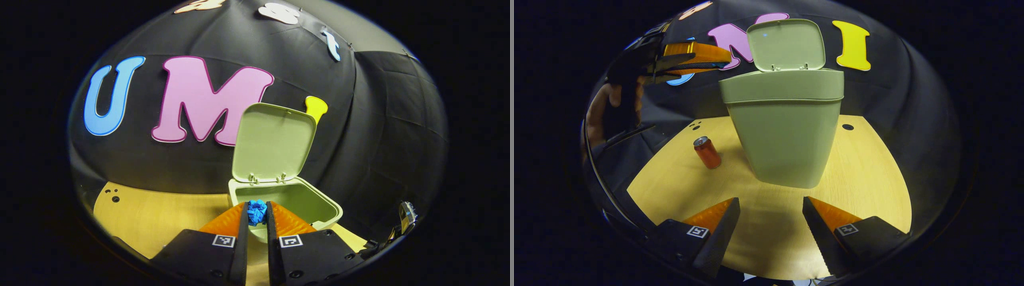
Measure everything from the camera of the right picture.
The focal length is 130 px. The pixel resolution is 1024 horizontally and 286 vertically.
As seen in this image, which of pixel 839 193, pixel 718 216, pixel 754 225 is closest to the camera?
pixel 718 216

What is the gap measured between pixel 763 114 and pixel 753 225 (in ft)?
0.86

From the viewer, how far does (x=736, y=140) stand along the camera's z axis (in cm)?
52.7

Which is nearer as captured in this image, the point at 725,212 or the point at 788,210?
the point at 725,212

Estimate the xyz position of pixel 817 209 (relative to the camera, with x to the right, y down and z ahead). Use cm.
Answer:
(5.0, 7.2, 10.9)

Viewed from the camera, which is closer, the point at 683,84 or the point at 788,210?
the point at 788,210

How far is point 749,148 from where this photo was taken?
0.25 m

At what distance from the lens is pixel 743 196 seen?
0.31 metres

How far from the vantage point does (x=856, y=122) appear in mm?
504

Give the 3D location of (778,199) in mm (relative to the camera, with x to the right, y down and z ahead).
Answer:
(22, 144, 285)

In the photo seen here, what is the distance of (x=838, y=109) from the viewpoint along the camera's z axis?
0.525 ft

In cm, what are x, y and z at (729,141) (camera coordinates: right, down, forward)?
(-16.6, -2.8, 52.7)

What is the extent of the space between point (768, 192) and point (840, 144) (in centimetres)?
30.6

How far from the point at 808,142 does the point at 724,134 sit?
0.48 m

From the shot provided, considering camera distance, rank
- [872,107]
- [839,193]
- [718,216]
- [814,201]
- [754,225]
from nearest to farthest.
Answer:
1. [718,216]
2. [814,201]
3. [754,225]
4. [839,193]
5. [872,107]

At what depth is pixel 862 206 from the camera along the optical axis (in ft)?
0.70

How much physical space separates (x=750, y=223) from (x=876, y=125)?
0.80m

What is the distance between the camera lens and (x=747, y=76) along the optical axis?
5.72 inches

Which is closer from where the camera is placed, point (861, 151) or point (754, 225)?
point (754, 225)

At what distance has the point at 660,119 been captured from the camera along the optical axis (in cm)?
71.6

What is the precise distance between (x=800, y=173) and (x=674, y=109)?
3.143 ft

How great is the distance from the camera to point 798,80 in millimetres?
131

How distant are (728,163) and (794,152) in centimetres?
27.5
